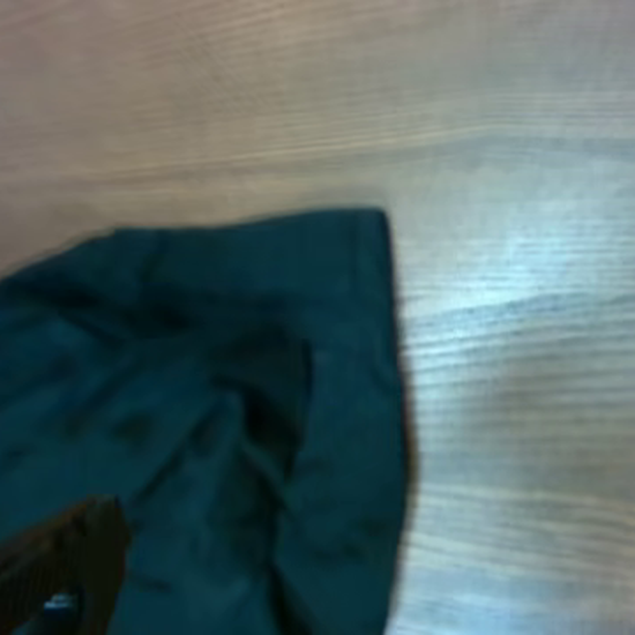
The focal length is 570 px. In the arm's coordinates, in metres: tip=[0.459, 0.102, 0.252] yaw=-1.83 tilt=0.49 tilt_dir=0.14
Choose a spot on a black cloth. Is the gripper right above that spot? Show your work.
Black cloth: pixel (163, 373)
Where the gripper would land: (481, 380)
Gap right in the image ≈ -0.170 m
Gap up in the image ≈ 0.007 m
Image right, in the arm's axes = (cos(yaw), sin(yaw)) = (cos(-1.83), sin(-1.83)) = (-0.256, -0.967)
Image up, in the arm's axes = (-sin(yaw), cos(yaw)) = (0.967, -0.256)
Move = gap right × image right + gap up × image up = -0.170 × (-0.256, -0.967) + 0.007 × (0.967, -0.256) = (0.050, 0.163) m
New position = tip + move = (0.459, 0.102) + (0.050, 0.163) = (0.509, 0.265) m
Distance to move = √(0.050² + 0.163²) = 0.170 m
Lined up (within 0.02 m)? 0.170 ≥ 0.02, so no
